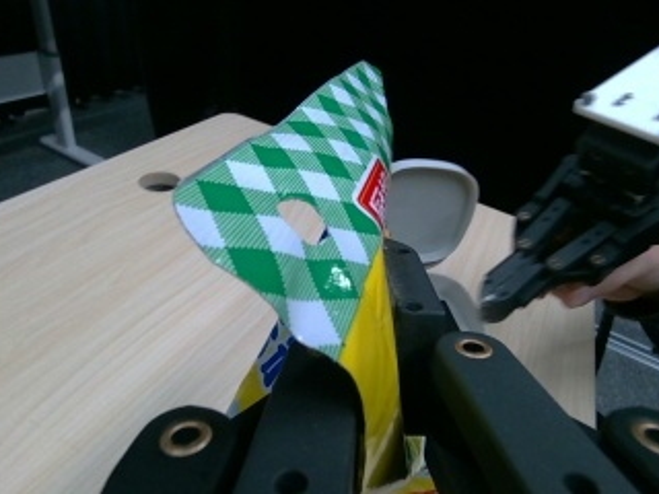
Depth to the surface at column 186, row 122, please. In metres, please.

Approximately 1.52 m

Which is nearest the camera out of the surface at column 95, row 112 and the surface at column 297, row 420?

The surface at column 297, row 420

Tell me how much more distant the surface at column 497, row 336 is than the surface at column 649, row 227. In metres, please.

Approximately 0.19 m

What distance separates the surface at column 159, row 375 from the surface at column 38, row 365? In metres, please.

Approximately 0.09 m

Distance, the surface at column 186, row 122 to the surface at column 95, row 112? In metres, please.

Approximately 0.89 m

